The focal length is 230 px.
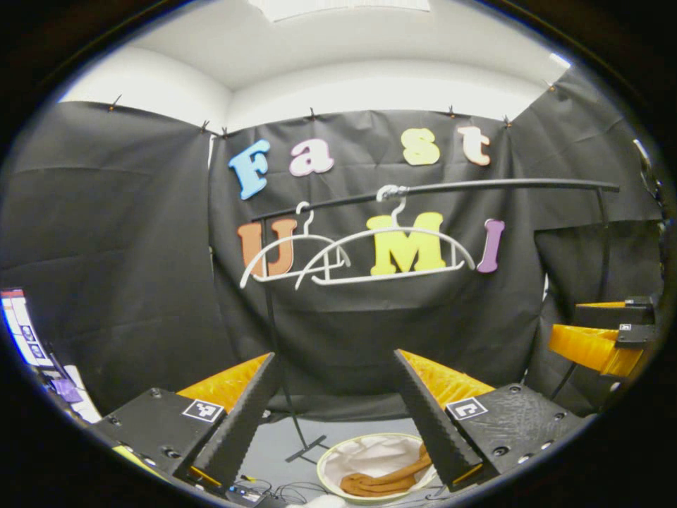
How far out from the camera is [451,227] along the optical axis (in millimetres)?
868

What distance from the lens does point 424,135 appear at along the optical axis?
2.847 ft

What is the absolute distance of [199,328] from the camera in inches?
32.90

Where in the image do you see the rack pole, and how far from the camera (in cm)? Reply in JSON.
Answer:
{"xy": [276, 346], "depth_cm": 68.1}

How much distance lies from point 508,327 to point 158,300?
1533 millimetres

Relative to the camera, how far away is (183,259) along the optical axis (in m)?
0.830

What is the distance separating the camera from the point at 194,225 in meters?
0.907

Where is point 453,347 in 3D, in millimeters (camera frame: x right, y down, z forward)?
(522, 474, 838)

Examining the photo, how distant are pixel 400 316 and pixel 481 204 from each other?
65.9cm

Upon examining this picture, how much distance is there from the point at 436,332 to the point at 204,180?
1386mm

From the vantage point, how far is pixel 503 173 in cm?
77.9

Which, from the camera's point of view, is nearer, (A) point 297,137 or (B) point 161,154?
(B) point 161,154

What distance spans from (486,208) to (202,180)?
136.4cm

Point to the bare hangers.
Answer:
(390,254)

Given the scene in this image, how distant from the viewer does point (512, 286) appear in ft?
2.553

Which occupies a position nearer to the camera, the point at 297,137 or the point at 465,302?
the point at 465,302

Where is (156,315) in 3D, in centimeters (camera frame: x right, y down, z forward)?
(-73.7, 27.8, 65.9)

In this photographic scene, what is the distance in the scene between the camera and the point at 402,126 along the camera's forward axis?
892mm

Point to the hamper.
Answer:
[374, 470]
